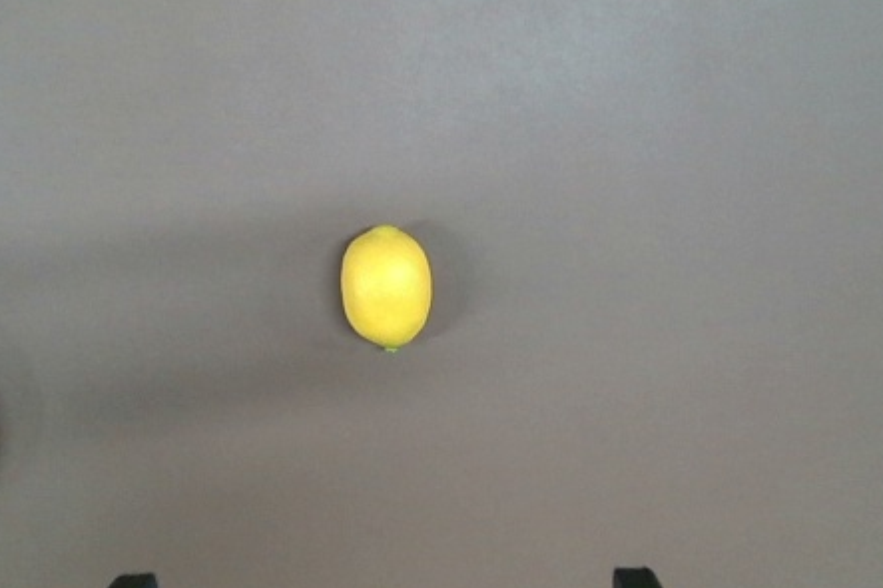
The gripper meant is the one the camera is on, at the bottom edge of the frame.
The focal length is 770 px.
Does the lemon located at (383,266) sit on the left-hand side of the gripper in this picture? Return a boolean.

true

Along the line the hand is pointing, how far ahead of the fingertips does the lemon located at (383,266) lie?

14.9 inches

